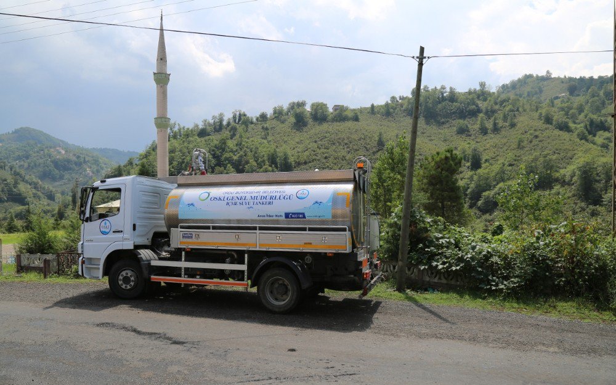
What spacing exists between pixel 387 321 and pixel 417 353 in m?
1.97

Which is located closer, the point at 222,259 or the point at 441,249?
the point at 222,259

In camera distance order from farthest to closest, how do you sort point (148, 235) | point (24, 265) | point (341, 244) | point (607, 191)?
point (607, 191), point (24, 265), point (148, 235), point (341, 244)

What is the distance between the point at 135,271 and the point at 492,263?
28.6 ft

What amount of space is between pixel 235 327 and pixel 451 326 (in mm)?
4019

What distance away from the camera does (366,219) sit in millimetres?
9727

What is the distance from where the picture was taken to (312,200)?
8906 mm

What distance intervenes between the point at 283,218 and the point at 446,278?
5.08m

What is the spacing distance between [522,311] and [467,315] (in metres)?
1.37

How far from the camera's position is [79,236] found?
63.1ft

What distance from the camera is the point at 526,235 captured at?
10844 millimetres

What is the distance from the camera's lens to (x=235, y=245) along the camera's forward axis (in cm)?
936

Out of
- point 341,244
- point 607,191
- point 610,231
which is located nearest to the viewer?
point 341,244

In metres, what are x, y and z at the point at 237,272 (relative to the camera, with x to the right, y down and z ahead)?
(-1.56, 1.77, 9.59)

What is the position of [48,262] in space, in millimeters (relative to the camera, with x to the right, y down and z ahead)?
(-9102, 2468, 15250)

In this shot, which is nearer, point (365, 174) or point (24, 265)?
point (365, 174)

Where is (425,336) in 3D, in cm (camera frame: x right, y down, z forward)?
(202, 246, 742)

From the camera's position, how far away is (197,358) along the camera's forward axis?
6203mm

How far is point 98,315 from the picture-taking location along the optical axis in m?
8.92

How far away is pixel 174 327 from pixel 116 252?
3727mm

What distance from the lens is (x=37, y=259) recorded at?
16.7m

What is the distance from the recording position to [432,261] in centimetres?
1159

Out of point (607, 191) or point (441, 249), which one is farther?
point (607, 191)
